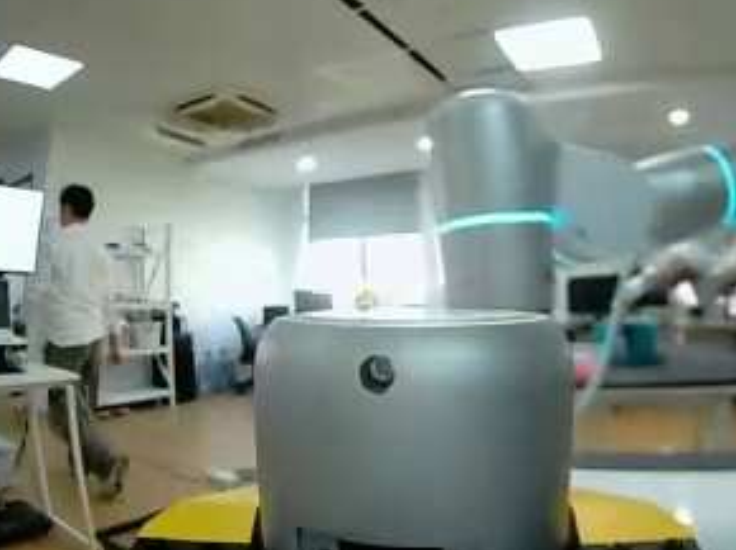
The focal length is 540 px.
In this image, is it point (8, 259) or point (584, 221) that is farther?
point (8, 259)

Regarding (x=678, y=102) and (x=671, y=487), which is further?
(x=678, y=102)

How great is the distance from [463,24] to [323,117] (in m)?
1.90

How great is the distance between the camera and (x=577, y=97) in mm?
3705

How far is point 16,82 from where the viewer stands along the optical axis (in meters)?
3.23

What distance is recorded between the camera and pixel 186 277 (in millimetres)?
5372

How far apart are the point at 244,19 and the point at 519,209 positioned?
9.646ft

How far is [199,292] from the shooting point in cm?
548.5

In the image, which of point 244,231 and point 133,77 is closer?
point 133,77

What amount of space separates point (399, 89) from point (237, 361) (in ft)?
11.30

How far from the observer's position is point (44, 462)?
109.47 inches

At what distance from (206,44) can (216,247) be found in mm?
2874

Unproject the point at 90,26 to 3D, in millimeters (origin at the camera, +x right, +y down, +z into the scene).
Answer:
(-1721, -1469, 2693)

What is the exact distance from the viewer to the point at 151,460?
3137 mm

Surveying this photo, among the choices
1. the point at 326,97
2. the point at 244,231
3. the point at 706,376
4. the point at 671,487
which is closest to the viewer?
the point at 671,487

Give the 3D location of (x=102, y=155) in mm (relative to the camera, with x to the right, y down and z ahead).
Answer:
(-2584, -1120, 4667)

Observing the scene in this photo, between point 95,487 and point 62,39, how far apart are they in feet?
8.75

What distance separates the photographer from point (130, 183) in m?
4.91

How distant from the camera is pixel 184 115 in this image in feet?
14.02

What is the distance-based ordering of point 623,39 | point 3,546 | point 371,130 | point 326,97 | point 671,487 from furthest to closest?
1. point 371,130
2. point 326,97
3. point 623,39
4. point 3,546
5. point 671,487

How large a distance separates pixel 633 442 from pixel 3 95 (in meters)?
5.16

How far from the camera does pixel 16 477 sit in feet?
7.89

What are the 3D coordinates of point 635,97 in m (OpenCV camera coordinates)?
(2.045, -1.381, 3.626)
